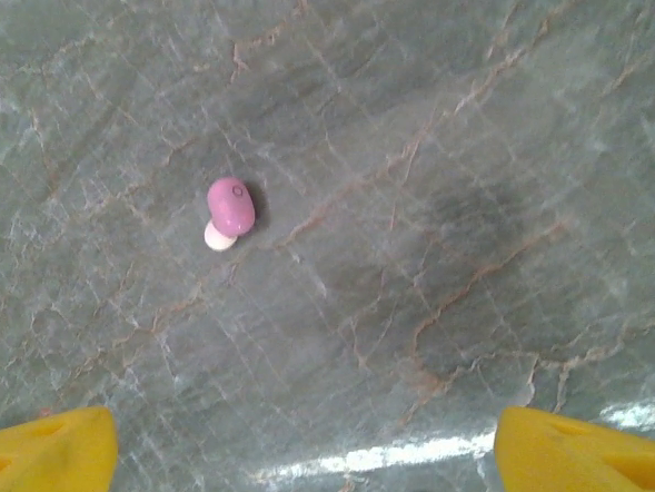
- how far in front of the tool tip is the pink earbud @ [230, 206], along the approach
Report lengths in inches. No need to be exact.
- 3 inches
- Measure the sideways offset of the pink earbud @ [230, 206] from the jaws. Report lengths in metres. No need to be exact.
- left by 0.03 metres
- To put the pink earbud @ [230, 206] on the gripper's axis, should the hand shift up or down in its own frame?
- up
